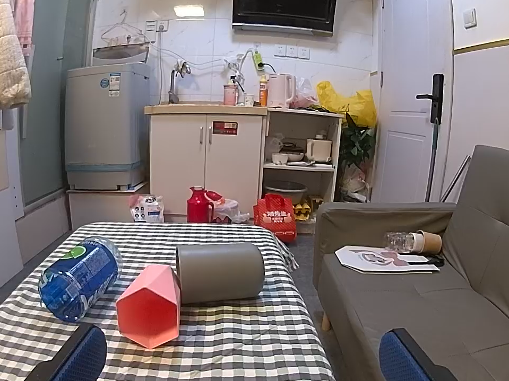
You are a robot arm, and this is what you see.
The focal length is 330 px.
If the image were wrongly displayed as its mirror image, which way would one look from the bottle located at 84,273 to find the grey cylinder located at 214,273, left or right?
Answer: left
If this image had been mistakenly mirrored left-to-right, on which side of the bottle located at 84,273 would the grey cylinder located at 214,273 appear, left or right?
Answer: left
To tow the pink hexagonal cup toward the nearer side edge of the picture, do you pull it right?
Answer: no
